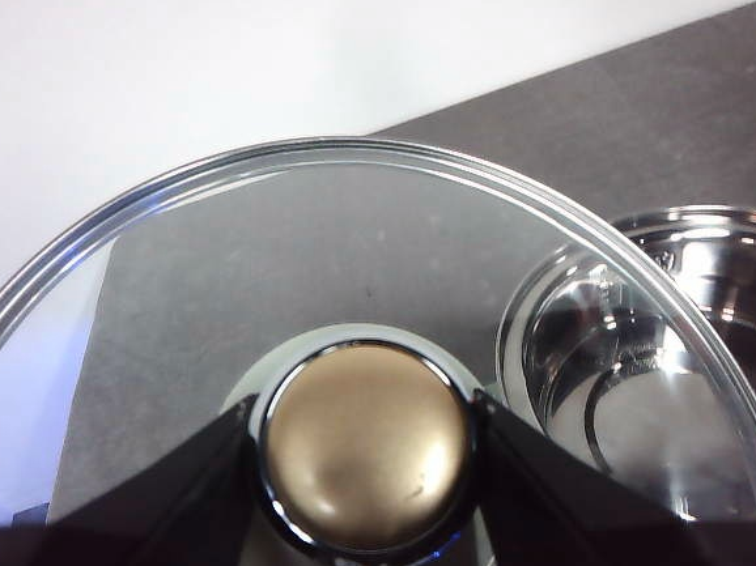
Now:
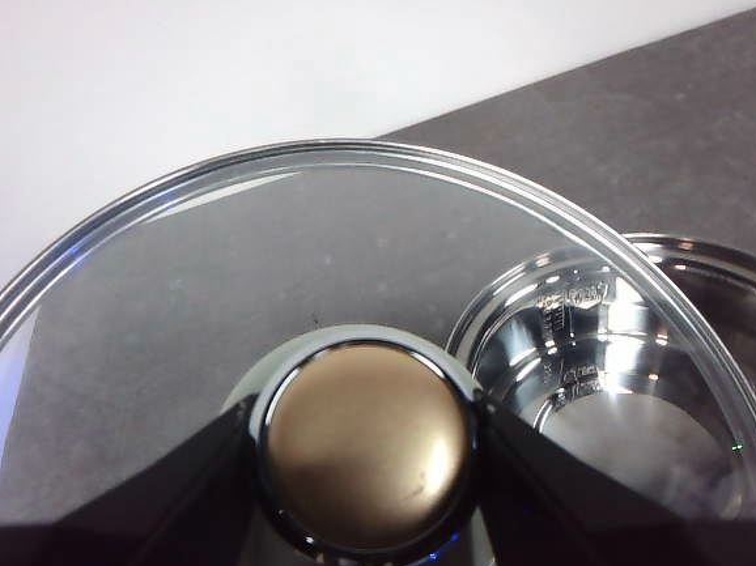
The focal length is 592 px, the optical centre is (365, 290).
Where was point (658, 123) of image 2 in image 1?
[726, 97]
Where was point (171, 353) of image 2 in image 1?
[229, 322]
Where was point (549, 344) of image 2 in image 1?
[608, 319]
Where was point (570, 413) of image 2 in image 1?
[625, 391]
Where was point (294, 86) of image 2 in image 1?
[351, 61]
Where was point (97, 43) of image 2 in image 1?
[162, 19]
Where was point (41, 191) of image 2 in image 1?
[106, 164]
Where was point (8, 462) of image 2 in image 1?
[77, 419]
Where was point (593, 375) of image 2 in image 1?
[650, 353]
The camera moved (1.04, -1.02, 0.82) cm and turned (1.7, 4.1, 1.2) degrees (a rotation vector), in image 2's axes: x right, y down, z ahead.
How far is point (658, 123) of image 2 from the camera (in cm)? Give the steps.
Same point in image 1: (726, 97)
Lens distortion: small
With the camera's turn undone = (726, 97) rotated by (-1.7, -4.1, -1.2) degrees = (664, 117)
Parallax in x = 664 - 658 = 6 px, too small to triangulate
Depth by eye ≈ 69.5 cm
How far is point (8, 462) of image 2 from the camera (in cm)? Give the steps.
Same point in image 1: (77, 419)
Lens distortion: small
With the camera's turn undone = (77, 419) rotated by (-1.7, -4.1, -1.2) degrees = (23, 450)
Parallax in x = 23 - 8 = 15 px
Pixels from centre = 23 - 365 = -342 px
Depth = (focal length · move right - pixels from centre · move ahead) / parallax = (592 · 1.04 - (-342) · 0.82) / 15 = (615.68 - (-280.44)) / 15 = 896.12 / 15 = 59.7 cm
